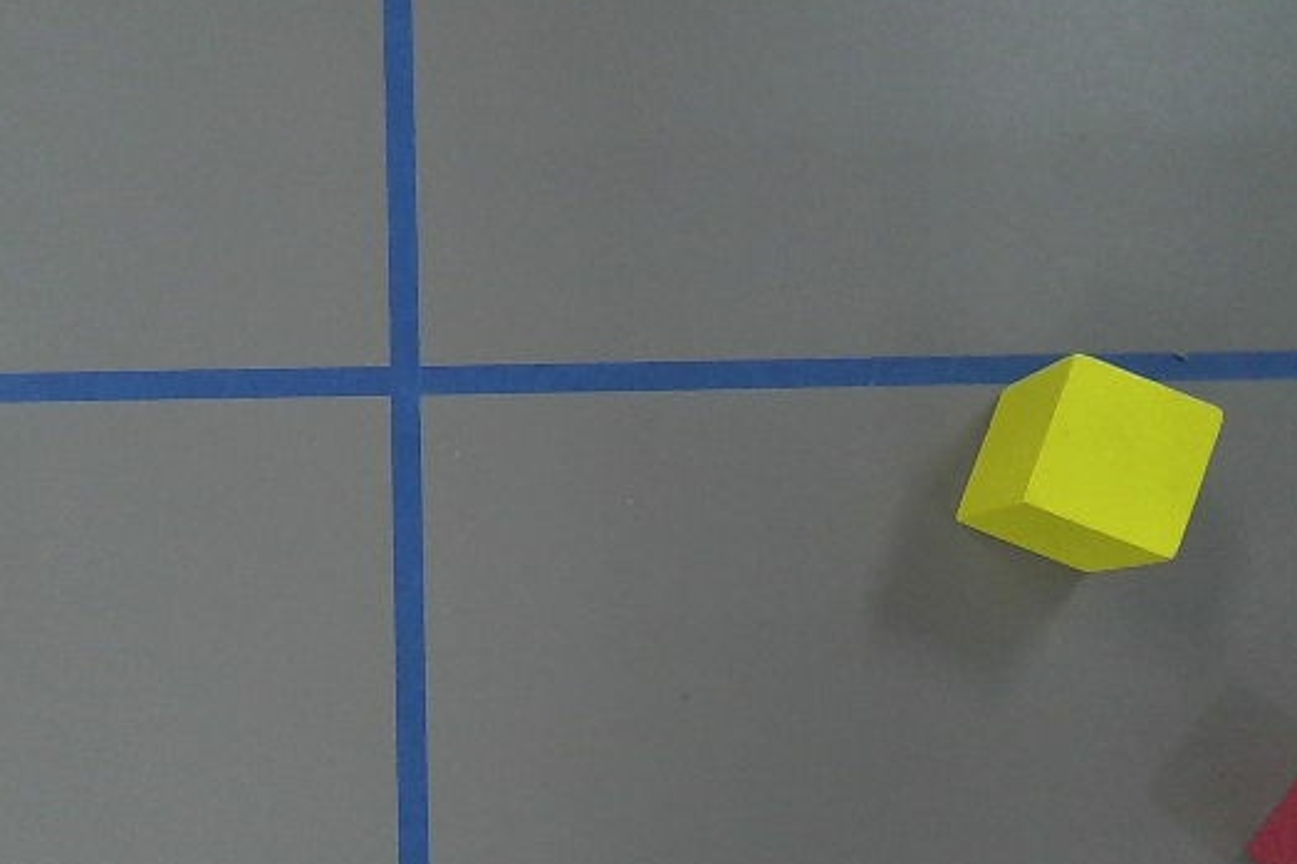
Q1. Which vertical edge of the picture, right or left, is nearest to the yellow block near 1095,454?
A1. right

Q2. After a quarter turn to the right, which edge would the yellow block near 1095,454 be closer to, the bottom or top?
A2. bottom

